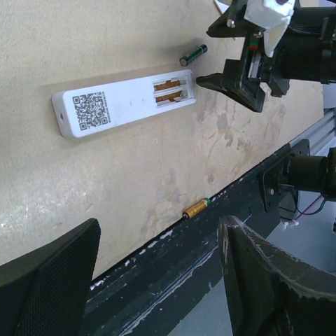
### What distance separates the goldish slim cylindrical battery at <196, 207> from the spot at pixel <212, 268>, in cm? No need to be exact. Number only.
9

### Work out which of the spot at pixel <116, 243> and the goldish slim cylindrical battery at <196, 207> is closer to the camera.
spot at pixel <116, 243>

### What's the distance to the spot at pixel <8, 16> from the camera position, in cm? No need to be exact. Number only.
21

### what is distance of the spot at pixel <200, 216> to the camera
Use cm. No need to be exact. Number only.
37

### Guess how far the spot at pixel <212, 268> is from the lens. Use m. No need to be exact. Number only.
0.39

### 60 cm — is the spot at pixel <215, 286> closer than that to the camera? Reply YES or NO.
YES

